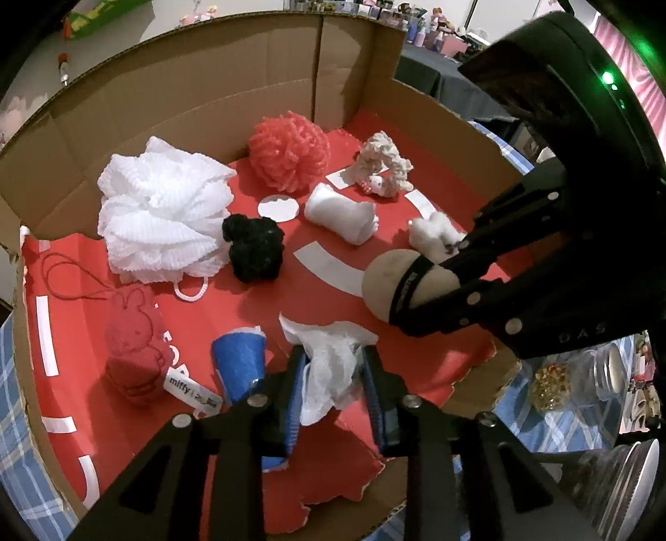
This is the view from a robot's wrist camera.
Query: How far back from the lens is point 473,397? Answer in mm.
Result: 118 mm
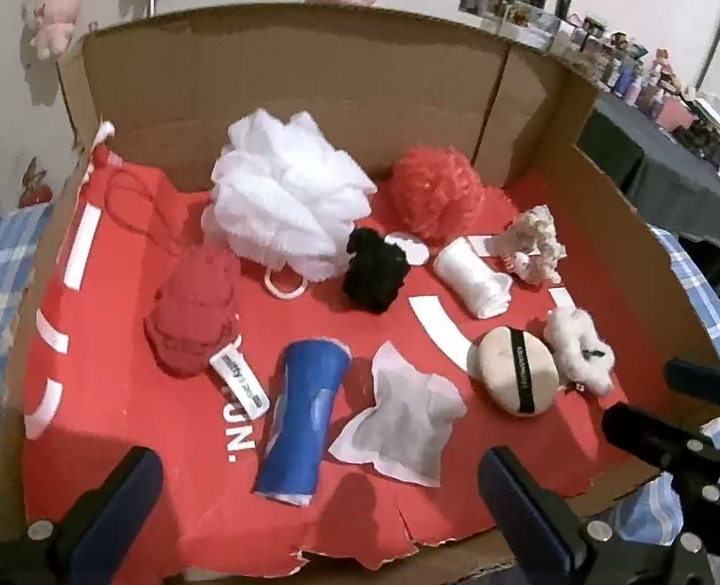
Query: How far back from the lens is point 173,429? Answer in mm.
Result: 151 mm
